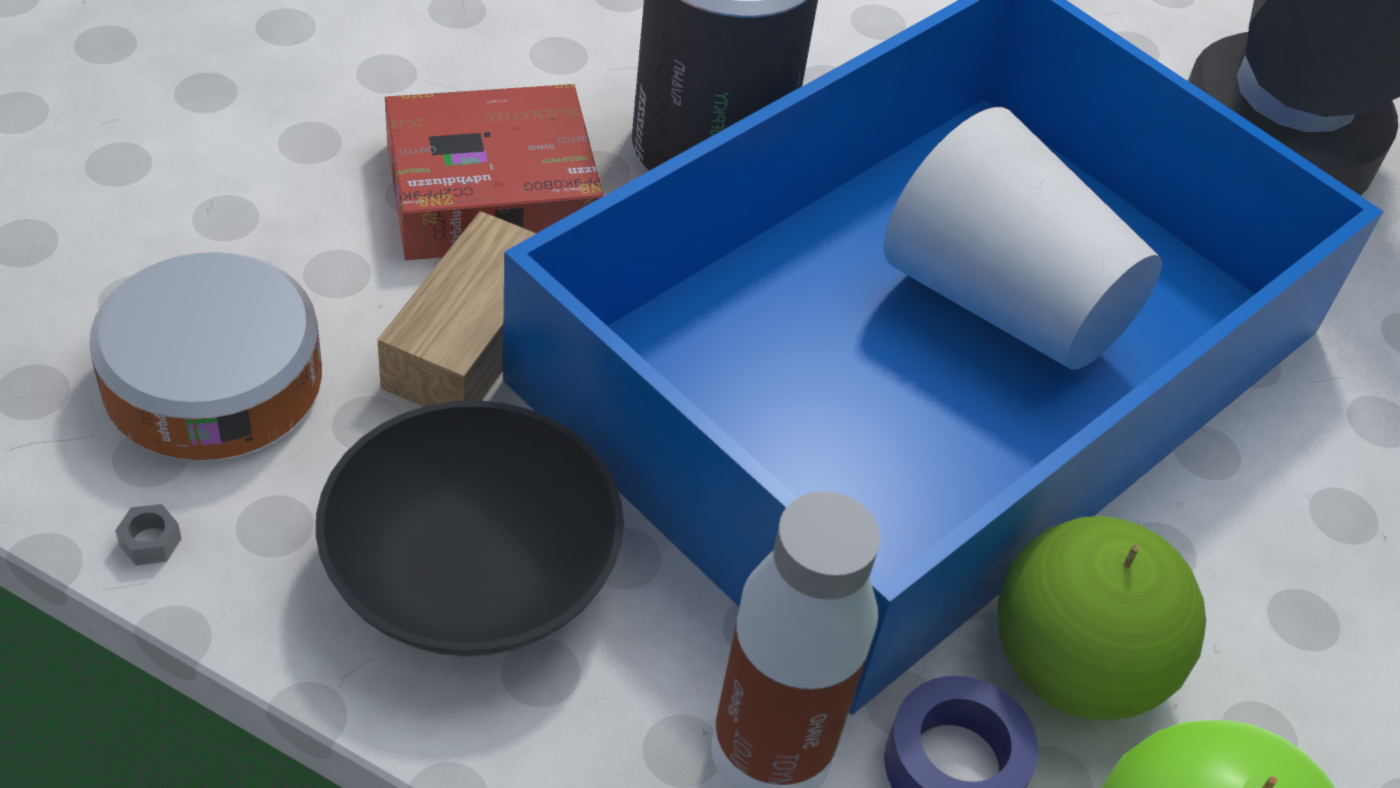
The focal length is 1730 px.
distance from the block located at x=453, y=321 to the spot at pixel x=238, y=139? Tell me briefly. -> Looks like 17.1cm.
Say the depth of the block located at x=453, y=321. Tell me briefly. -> About 68.4cm from the camera.
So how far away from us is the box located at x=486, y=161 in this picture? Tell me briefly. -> Roughly 74.5cm.
